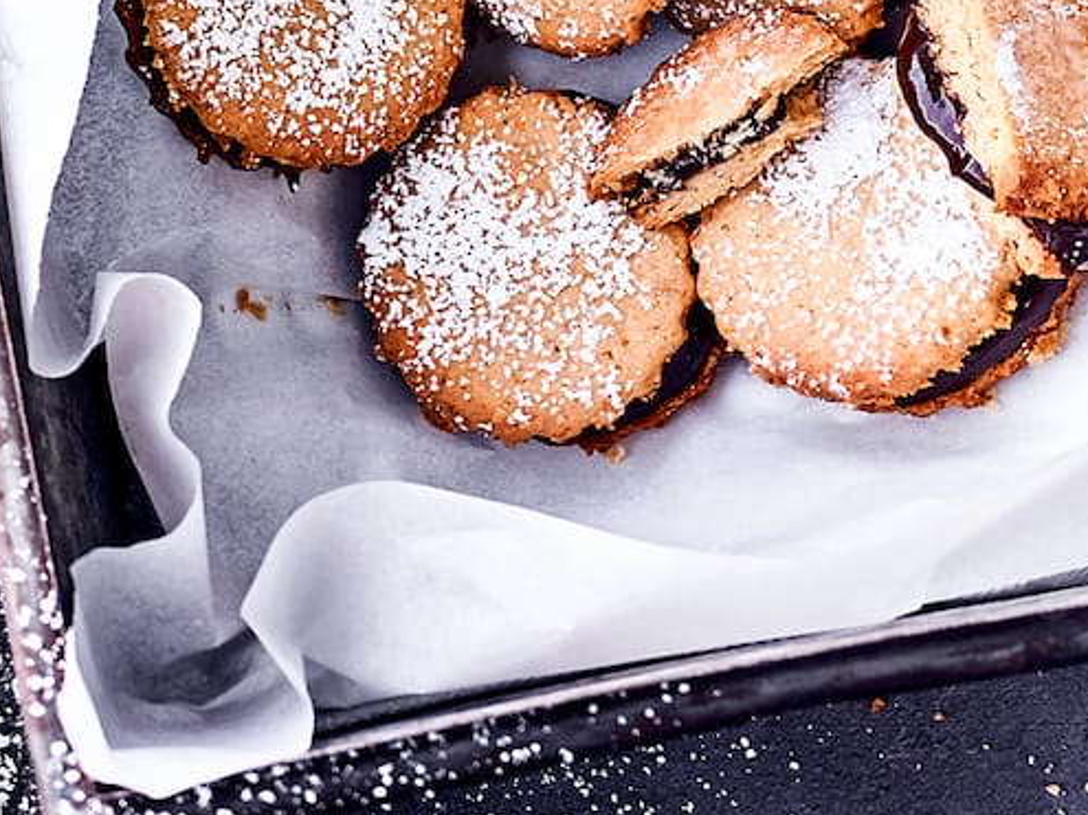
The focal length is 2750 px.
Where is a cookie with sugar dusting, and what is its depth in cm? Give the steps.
Location: (873, 262)
Edge pixels: (737, 192), (1045, 354)
Apparent size = √((1045 − 737)² + (354 − 192)²) = 348 px
True size ≈ 5.4 cm
Depth = focal length × true size / apparent size = 2750 × 5.4 / 348 = 42.7 cm
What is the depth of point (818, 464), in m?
0.428
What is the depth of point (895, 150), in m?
0.427
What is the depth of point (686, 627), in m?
0.409
